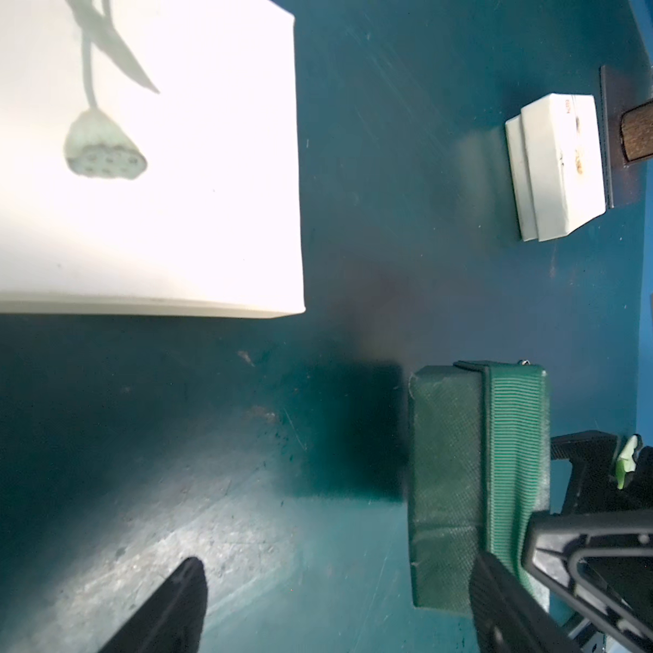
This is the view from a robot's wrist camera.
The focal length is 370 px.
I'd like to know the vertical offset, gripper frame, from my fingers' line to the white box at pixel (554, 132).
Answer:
9.6 cm up.
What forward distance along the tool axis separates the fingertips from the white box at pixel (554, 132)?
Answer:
Around 21.5 cm.
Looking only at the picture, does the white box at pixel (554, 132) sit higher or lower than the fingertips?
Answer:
Higher.
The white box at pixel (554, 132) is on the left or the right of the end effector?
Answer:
Right.
